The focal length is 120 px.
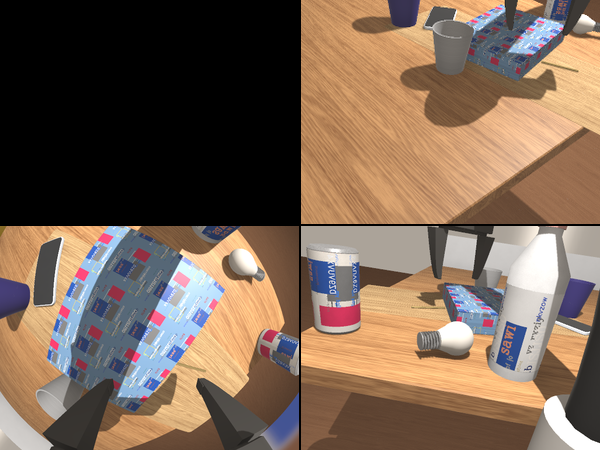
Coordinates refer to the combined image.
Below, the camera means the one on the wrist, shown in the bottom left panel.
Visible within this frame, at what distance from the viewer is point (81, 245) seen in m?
0.156

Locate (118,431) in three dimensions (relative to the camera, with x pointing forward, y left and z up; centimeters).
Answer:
(27.3, 8.8, -26.5)

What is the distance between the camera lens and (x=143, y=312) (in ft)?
0.493

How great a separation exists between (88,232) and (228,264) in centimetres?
26.6

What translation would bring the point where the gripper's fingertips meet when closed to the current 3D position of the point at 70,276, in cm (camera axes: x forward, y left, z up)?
(2.7, 14.9, 16.7)

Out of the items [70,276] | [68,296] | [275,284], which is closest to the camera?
[68,296]

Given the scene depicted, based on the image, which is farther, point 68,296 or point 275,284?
point 275,284

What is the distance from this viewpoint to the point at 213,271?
173mm

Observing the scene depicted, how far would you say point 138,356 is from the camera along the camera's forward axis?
0.165m

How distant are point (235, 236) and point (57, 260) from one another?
0.354m

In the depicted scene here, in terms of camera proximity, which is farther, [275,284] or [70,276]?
[275,284]

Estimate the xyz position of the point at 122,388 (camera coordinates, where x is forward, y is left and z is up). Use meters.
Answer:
(0.180, 0.042, -0.079)

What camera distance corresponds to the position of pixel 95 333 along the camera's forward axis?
15.6 centimetres

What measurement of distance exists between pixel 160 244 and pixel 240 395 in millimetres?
1699

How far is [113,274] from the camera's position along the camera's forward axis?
137 millimetres

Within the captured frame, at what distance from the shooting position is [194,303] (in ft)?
0.484

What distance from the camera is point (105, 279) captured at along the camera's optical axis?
13.8cm

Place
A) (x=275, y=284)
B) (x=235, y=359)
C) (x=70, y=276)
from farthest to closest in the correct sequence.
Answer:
1. (x=275, y=284)
2. (x=235, y=359)
3. (x=70, y=276)

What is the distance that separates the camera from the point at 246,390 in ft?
3.623

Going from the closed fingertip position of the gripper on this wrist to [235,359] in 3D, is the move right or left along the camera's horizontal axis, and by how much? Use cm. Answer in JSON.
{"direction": "right", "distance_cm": 17.6}

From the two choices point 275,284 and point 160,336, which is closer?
point 160,336

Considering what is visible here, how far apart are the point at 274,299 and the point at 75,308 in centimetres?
41.5

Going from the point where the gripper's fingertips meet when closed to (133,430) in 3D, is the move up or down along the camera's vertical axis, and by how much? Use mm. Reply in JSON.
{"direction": "down", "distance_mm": 196}

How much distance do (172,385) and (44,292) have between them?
316 millimetres

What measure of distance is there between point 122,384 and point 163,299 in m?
0.136

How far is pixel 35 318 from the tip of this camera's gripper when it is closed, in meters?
0.281

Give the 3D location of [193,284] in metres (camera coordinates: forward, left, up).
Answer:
(0.141, -0.056, 0.068)
